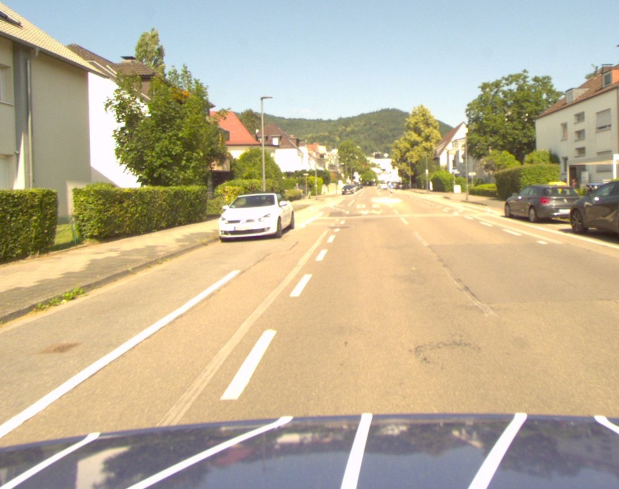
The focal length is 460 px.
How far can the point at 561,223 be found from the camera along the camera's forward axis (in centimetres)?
1396

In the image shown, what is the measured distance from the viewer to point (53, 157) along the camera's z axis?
1866cm

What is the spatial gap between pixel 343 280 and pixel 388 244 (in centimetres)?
315

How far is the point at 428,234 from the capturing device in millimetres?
12218

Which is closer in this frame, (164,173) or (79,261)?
(79,261)

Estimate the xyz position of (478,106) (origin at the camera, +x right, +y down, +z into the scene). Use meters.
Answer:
(21.89, -17.60, 54.23)

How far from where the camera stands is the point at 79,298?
25.9ft

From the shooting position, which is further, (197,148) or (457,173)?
(457,173)

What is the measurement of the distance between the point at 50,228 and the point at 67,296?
168 inches

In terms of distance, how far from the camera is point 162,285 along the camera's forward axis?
343 inches

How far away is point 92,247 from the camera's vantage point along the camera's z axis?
13.0 meters

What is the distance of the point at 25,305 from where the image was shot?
739 centimetres

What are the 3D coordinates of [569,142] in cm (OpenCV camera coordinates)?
(2177, -839, 3461)

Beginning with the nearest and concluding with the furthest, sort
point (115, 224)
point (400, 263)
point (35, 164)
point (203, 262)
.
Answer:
point (400, 263) → point (203, 262) → point (115, 224) → point (35, 164)

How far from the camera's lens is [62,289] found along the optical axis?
833 centimetres

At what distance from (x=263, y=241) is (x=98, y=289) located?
605 cm

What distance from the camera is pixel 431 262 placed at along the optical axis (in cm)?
824

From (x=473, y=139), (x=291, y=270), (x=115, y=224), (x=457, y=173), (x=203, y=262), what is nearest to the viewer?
(x=291, y=270)

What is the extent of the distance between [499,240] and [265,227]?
250 inches

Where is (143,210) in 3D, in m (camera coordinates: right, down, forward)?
(-5.06, -1.17, 15.13)

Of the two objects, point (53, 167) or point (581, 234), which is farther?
point (53, 167)

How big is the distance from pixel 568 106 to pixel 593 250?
105ft

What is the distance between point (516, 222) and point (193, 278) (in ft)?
36.2
